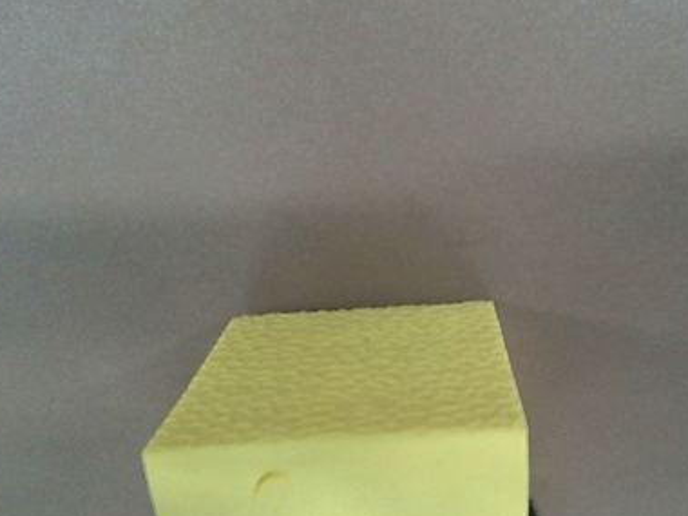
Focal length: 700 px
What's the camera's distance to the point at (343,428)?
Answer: 4.3in.
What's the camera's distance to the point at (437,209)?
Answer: 6.1in.
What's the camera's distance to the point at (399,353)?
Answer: 5.3in.
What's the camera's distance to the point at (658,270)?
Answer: 6.0in.
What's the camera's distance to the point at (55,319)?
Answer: 6.9in.
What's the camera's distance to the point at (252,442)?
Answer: 4.2in.
